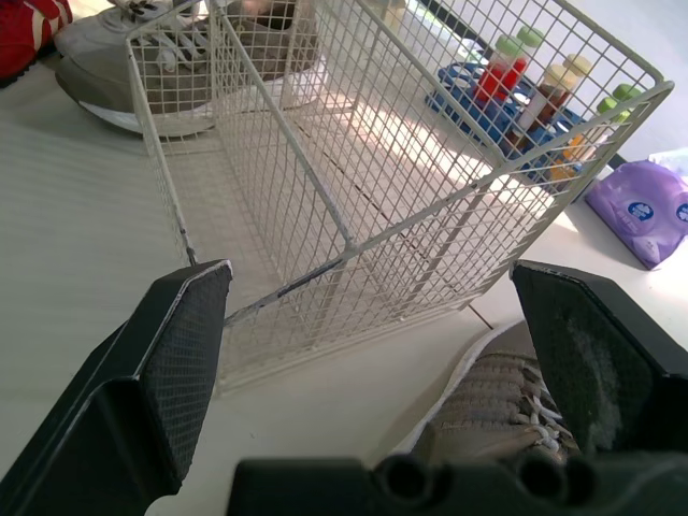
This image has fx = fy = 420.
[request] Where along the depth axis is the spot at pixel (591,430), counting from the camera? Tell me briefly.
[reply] About 2.8 inches from the camera.
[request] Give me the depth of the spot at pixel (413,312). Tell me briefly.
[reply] Close to 12.8 inches.
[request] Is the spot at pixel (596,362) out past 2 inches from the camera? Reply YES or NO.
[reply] YES
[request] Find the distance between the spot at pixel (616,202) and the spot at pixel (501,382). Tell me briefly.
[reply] They're about 13.5 inches apart.
